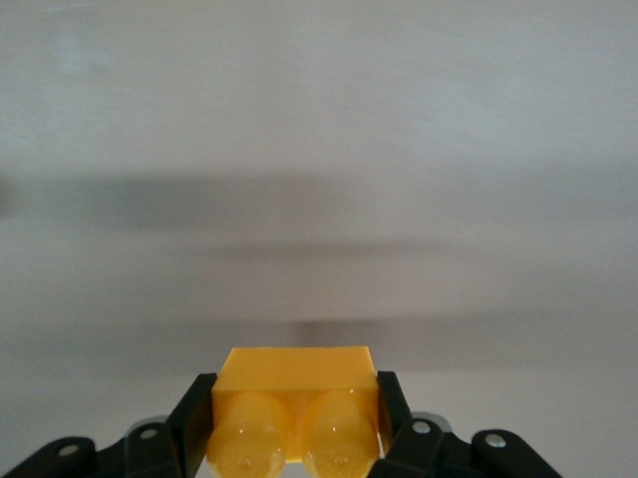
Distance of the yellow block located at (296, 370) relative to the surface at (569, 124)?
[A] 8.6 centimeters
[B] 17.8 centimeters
B
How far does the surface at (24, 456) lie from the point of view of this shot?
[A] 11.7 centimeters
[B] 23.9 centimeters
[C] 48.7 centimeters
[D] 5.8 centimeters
B
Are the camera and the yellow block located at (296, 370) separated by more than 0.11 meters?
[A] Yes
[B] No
A
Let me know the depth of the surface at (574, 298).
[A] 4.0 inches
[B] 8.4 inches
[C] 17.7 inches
B
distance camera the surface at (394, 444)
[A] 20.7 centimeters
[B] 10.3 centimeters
B
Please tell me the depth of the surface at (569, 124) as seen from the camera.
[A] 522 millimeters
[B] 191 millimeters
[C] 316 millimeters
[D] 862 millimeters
B
